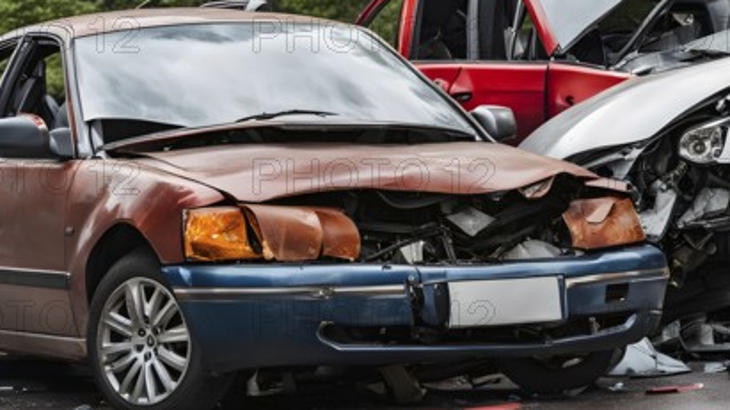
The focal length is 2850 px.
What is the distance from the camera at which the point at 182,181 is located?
10.3m

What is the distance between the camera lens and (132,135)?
11567 millimetres

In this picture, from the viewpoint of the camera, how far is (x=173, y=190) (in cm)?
1025

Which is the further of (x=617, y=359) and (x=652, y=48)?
(x=652, y=48)

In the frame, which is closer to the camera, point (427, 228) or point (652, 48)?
point (427, 228)

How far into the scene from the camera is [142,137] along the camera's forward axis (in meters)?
11.4

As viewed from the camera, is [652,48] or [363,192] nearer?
[363,192]

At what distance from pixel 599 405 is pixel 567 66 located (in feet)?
15.5

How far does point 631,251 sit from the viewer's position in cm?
1109

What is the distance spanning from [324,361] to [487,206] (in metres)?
1.12

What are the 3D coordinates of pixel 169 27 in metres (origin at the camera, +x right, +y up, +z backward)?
(-0.85, 0.77, -12.43)

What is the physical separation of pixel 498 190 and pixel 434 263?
39cm

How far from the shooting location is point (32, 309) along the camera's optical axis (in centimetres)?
1164

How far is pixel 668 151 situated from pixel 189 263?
3.69m

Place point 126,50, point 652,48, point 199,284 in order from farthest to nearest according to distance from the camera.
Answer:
point 652,48
point 126,50
point 199,284

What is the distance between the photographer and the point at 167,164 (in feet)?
35.3

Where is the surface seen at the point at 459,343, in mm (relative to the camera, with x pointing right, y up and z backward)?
(342, -503, -10336)

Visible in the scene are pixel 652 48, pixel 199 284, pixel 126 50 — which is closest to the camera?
pixel 199 284

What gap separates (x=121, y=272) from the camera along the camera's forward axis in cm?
1061

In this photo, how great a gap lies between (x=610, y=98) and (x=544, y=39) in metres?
2.07

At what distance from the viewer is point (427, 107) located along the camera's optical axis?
1232cm

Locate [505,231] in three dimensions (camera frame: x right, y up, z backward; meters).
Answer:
(0.54, -0.10, -10.91)

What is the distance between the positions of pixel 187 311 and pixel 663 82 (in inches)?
160
